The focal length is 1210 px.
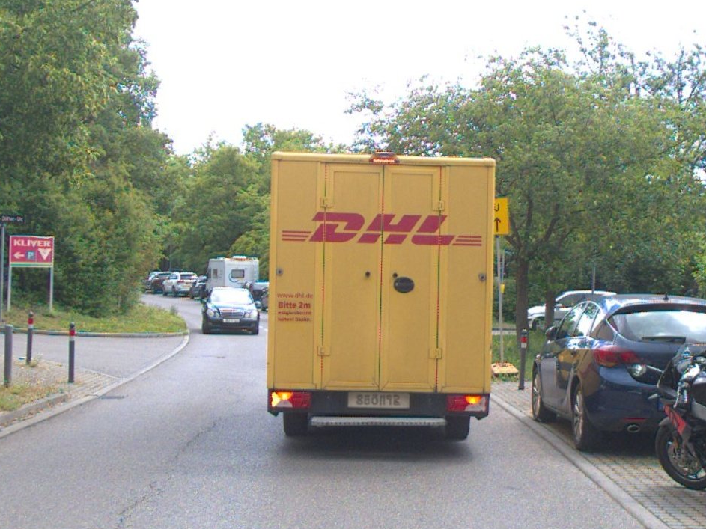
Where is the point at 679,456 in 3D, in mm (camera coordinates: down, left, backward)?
(1440, -2576, -9378)

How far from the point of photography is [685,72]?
48.9m

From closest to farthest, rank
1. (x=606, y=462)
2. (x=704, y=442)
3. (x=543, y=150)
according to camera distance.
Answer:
(x=704, y=442) → (x=606, y=462) → (x=543, y=150)

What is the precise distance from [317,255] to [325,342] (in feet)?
2.44

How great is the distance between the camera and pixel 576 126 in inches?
900

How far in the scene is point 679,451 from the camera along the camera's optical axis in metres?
9.37

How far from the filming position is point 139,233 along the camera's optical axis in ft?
127

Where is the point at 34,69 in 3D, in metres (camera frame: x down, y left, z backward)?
(-1.94, 3.31, -12.86)

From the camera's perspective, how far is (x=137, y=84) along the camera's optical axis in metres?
46.2

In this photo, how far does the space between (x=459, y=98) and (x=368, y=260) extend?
13.0m

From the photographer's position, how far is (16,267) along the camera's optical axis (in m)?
33.3

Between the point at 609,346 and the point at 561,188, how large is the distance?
11.6 meters

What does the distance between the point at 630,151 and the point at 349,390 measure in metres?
15.0

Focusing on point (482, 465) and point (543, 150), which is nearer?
point (482, 465)

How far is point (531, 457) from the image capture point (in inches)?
441

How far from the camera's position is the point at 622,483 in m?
9.50

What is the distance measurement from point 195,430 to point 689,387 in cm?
597

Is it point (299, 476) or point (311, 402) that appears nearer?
point (299, 476)

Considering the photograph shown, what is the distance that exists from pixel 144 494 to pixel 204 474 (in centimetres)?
102

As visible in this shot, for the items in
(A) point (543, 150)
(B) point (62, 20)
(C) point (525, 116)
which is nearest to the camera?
(B) point (62, 20)

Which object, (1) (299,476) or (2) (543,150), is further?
(2) (543,150)

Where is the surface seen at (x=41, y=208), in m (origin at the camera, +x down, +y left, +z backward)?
(-1.49, 8.70, -34.41)

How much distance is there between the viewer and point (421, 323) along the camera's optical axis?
1093 cm
